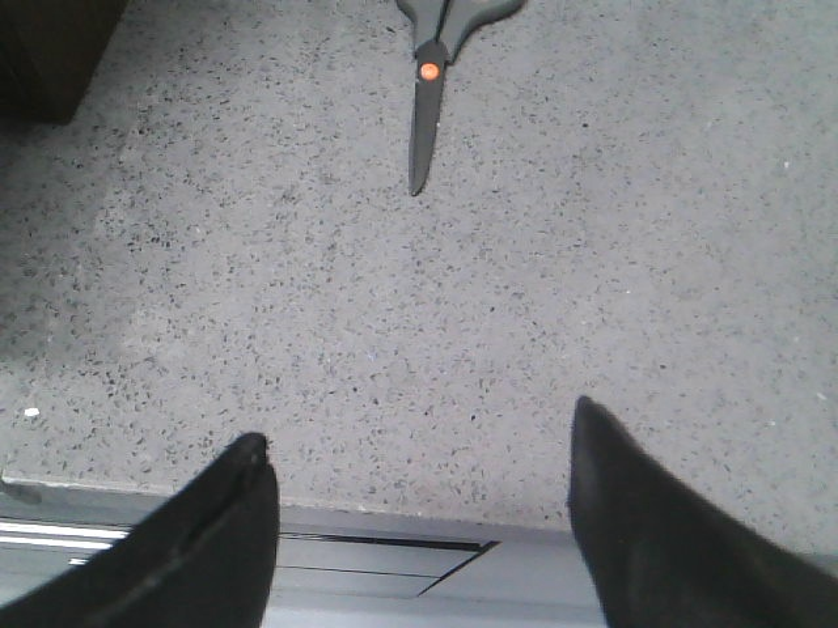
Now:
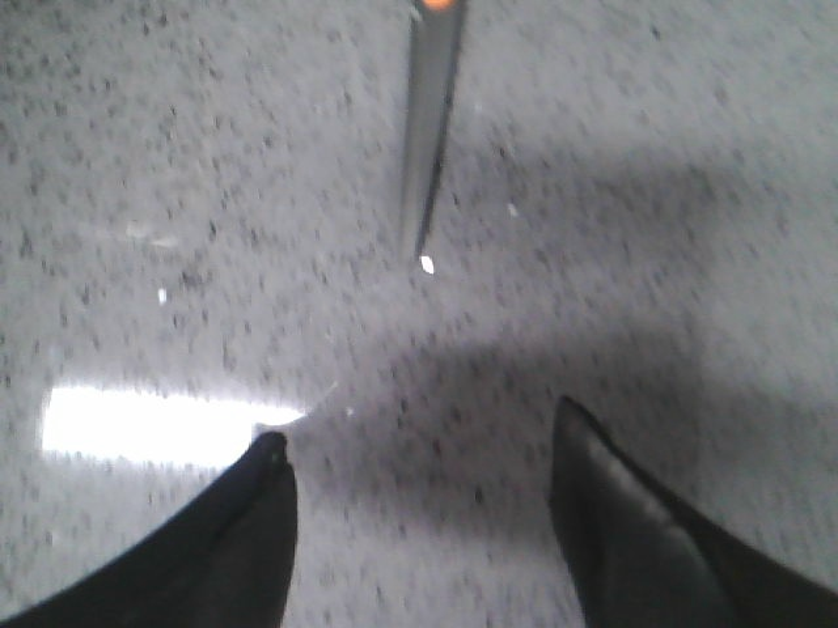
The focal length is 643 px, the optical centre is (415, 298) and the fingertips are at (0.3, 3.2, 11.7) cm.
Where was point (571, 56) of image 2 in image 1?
[503, 107]
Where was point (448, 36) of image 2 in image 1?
[435, 93]
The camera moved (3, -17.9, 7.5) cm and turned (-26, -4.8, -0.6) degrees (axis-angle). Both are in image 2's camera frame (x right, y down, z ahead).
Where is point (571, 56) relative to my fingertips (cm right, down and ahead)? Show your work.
Same point in image 1: (503, 107)
Lens distortion: small
Without the rotation = (503, 107) rotated by (26, 4.8, 0.6) degrees = (600, -299)
Shift in y = -299 - 56 = -355 px
Pixels from centre = -299 - 298 = -597 px
Depth = (focal length · move down - pixels from centre · move ahead) / shift = (643 · (-17.9) - (-597) · 7.5) / (-355) = (-11509.7 - (-4477.5)) / (-355) = -7032.2 / (-355) = 19.8 cm
Right of the camera = (x - centre x) · depth / focal length = (571 - 415) · 19.8 / 643 = 4.8 cm
Down from the camera = (y - centre y) · depth / focal length = (56 - 298) · 19.8 / 643 = -7.5 cm
Offset = (right, down, depth) - fingertips = (4.8, -7.5, 19.8) - (0.3, 3.2, 11.7) = (4.5, -10.7, 8.1) cm
Between the fingers? no
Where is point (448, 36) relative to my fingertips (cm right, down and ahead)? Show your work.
Same point in image 1: (435, 93)
Lens distortion: small
Without the rotation = (435, 93) rotated by (26, 4.8, 0.6) degrees = (510, -319)
Shift in y = -319 - 36 = -355 px
Pixels from centre = -319 - 298 = -617 px
Depth = (focal length · move down - pixels from centre · move ahead) / shift = (643 · (-17.9) - (-617) · 7.5) / (-355) = (-11509.7 - (-4627.5)) / (-355) = -6882.2 / (-355) = 19.4 cm
Right of the camera = (x - centre x) · depth / focal length = (448 - 415) · 19.4 / 643 = 1.0 cm
Down from the camera = (y - centre y) · depth / focal length = (36 - 298) · 19.4 / 643 = -7.9 cm
Offset = (right, down, depth) - fingertips = (1.0, -7.9, 19.4) - (0.3, 3.2, 11.7) = (0.7, -11.1, 7.7) cm
Between the fingers? no
